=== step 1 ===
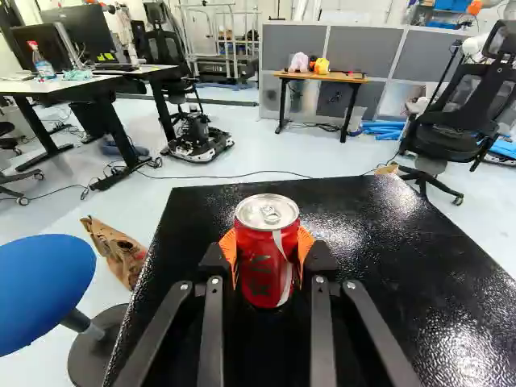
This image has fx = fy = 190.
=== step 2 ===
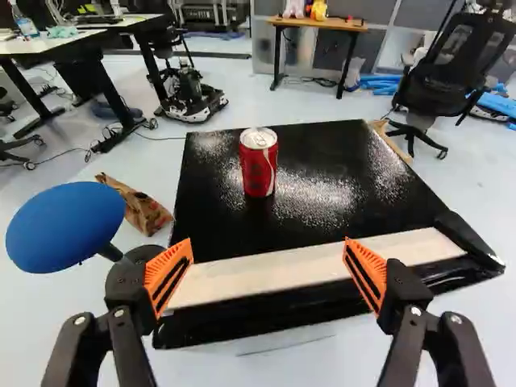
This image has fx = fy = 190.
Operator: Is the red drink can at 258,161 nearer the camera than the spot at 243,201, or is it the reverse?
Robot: the red drink can at 258,161
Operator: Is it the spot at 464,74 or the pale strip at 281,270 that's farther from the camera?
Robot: the spot at 464,74
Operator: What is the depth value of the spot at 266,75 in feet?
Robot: approximately 9.4 ft
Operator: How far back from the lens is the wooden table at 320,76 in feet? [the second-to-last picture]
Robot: approximately 6.9 ft
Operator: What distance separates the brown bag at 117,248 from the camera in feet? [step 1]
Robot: approximately 2.8 ft
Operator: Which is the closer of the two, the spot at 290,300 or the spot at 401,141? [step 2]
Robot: the spot at 290,300
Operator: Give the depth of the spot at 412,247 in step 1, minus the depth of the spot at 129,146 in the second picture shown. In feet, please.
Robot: -4.8 ft
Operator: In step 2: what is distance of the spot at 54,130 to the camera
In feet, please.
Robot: approximately 6.3 ft
